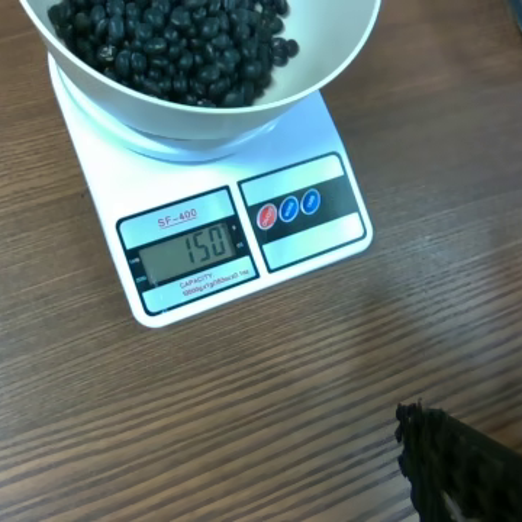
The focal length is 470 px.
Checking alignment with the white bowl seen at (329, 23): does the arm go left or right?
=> right
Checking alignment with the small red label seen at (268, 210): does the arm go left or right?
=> right
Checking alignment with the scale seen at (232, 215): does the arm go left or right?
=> right
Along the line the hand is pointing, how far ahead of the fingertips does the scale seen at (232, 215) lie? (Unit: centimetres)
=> 18.0 centimetres
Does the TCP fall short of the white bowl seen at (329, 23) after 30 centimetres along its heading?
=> nope
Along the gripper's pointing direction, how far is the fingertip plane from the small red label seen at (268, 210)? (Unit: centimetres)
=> 18.6 centimetres
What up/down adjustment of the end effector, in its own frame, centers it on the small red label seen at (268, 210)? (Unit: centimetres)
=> 2.1 centimetres down
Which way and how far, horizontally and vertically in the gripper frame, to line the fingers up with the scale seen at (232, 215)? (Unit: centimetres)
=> 2.2 centimetres right, then 2.1 centimetres down
